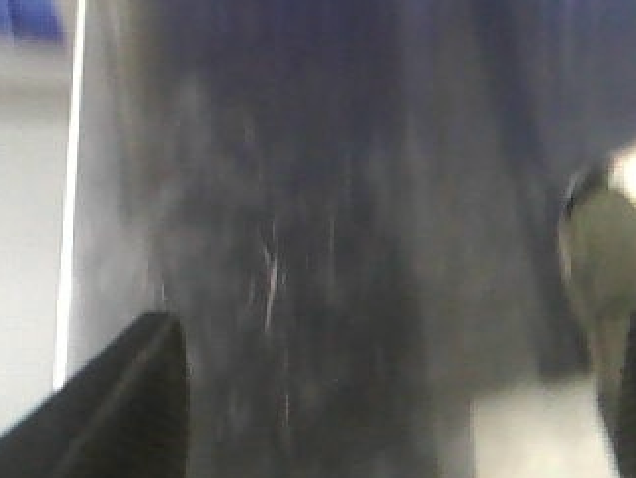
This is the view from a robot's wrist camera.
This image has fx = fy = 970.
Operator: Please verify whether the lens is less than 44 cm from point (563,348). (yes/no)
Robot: yes
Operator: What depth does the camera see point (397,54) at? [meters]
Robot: 0.372
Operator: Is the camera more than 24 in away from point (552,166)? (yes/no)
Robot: no
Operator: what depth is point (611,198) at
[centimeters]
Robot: 33.5
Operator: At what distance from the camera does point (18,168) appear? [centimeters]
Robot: 115.9
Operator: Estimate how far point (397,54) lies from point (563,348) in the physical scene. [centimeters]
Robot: 12.9
